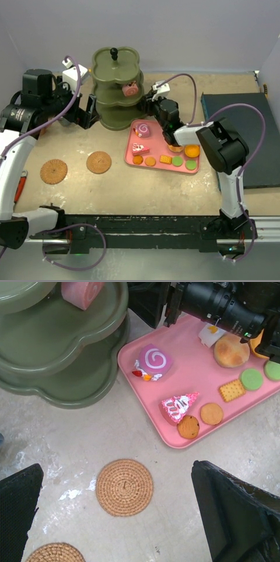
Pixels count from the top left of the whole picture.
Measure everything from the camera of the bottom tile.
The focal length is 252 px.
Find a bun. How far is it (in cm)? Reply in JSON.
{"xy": [231, 350], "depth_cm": 46.0}
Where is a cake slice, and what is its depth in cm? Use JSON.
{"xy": [178, 407], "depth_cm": 43.3}
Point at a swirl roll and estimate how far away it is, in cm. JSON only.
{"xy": [154, 361], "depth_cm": 44.6}
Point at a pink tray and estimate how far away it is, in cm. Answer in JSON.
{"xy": [193, 376], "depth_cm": 48.4}
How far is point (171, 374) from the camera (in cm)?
48.1
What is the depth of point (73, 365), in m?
0.464
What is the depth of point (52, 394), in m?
0.449
